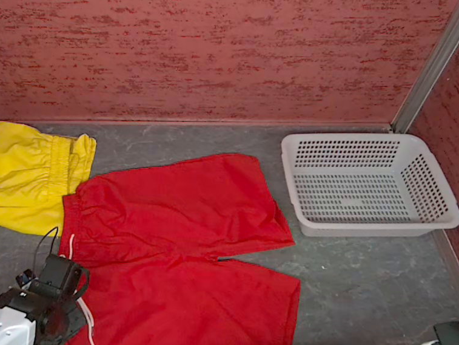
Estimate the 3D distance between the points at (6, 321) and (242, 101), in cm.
85.0
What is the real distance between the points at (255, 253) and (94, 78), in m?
0.602
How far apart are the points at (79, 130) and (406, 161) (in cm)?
86.1
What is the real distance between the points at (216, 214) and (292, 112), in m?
0.415
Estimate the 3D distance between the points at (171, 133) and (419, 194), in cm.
63.6
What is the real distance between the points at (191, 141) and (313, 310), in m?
0.532
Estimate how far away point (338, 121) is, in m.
1.284
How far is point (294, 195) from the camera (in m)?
0.963
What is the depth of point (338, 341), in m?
0.870
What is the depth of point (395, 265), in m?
0.977
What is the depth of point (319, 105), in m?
1.229
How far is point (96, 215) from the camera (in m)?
1.009
